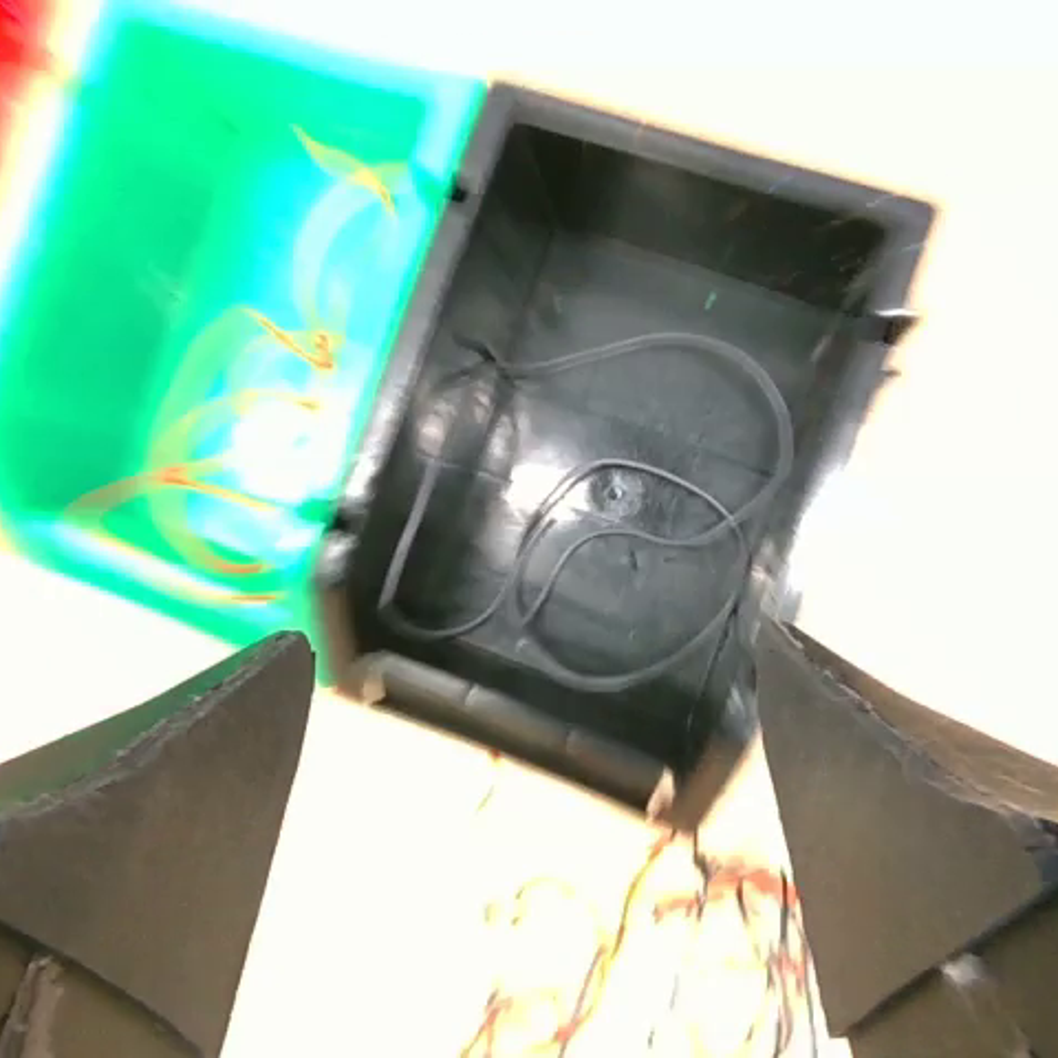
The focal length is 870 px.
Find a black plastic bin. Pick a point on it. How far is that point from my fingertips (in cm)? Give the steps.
Where the fingertips would meet: pixel (530, 647), depth ≈ 14.9 cm
Black plastic bin: pixel (746, 281), depth ≈ 30.5 cm
Ahead = object depth - fingertip depth = 30.5 - 14.9 = 15.6 cm
Right of the fingertips ≈ 7.0 cm
Down from the fingertips ≈ -10.8 cm
Total distance = √(ahead² + right² + down²) = √(15.6² + 7.0² + (-10.8)²) = 20.2 cm
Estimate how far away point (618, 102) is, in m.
0.322
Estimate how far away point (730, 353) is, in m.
0.308
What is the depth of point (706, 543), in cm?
30.6
